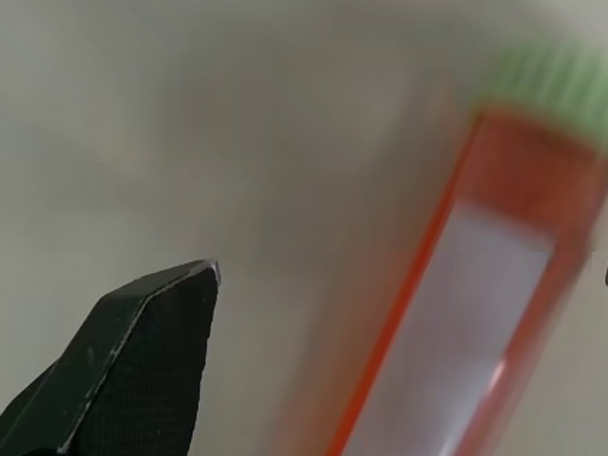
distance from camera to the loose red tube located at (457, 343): 10.2 centimetres
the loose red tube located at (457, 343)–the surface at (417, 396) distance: 1.2 centimetres
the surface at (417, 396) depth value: 10.2 centimetres
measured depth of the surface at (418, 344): 10.5 centimetres
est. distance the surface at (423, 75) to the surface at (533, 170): 3.0 centimetres
